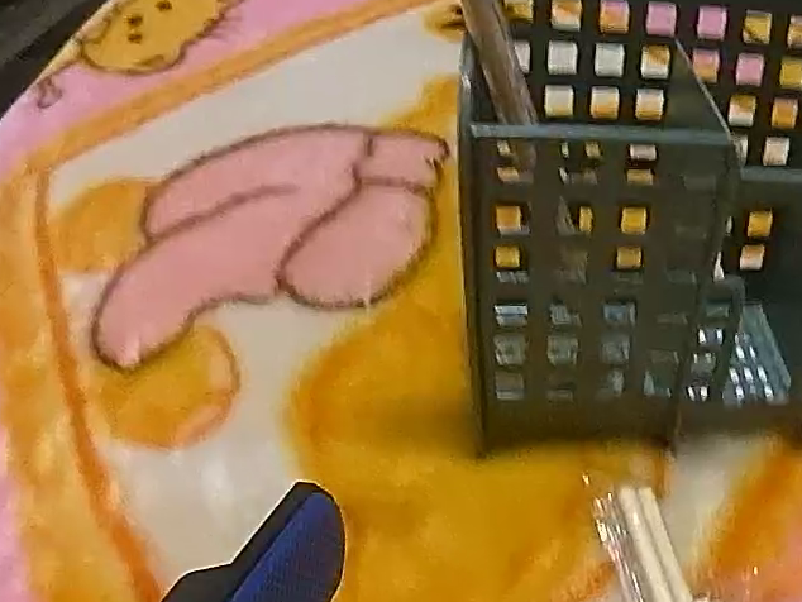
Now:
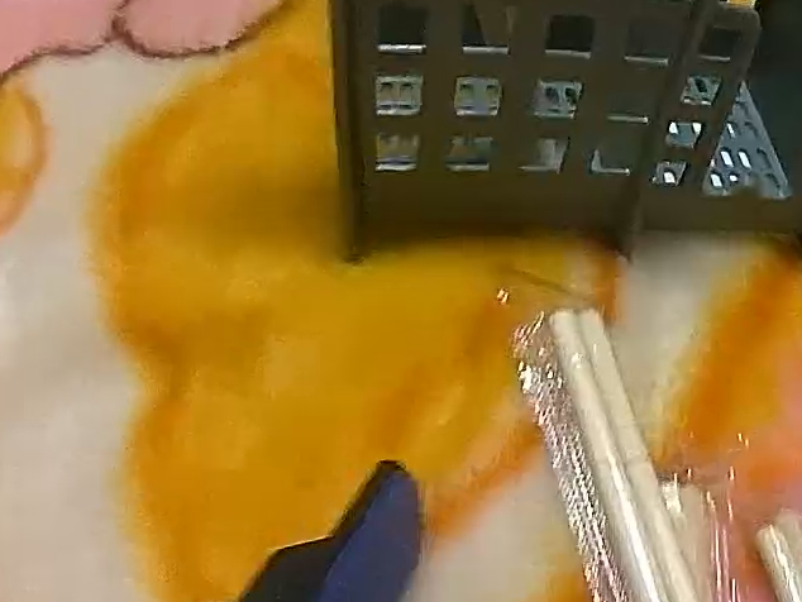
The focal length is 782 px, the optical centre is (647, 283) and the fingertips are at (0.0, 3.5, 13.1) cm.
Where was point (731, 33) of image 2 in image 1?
[726, 298]
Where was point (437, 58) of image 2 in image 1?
[534, 328]
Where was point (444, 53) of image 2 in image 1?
[539, 325]
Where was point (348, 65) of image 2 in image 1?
[477, 338]
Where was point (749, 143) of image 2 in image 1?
[762, 360]
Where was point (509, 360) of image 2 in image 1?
[591, 521]
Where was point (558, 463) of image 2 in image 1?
[625, 587]
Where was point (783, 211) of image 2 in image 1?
[787, 410]
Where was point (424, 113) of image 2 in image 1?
[527, 362]
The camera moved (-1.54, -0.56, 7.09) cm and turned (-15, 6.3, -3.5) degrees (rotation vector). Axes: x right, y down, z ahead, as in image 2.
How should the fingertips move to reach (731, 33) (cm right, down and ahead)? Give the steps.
In image 1: (726, 298)
Lens distortion: small
Corrected for the turn = (726, 298) rotated by (15, -6.3, 3.5) degrees = (646, 92)
Parallax in x = 646 - 731 = -85 px
Pixels from centre = 646 - 647 = -1 px
Depth = (focal length * move right - pixels from centre * move ahead) / parallax = (782 * (-1.54) - (-1) * 7.09) / (-85) = (-1204.28 - (-7.09)) / (-85) = -1197.19 / (-85) = 14.1 cm
Right of the camera ≈ 1.6 cm
Down from the camera ≈ -4.7 cm
Offset = (right, down, depth) - fingertips = (1.6, -4.7, 14.1) - (0.0, 3.5, 13.1) = (1.6, -8.2, 1.0) cm
Between the fingers? no
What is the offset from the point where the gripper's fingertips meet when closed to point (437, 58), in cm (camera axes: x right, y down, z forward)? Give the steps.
In image 1: (534, 328)
Lens distortion: too large to triangulate
Depth by eye ≈ 12.5 cm
Right of the camera ≈ -3.6 cm
Down from the camera ≈ -3.8 cm
Offset = (right, down, depth) - fingertips = (-3.6, -3.8, 12.5) - (0.0, 3.5, 13.1) = (-3.6, -7.3, -0.6) cm
Between the fingers? no
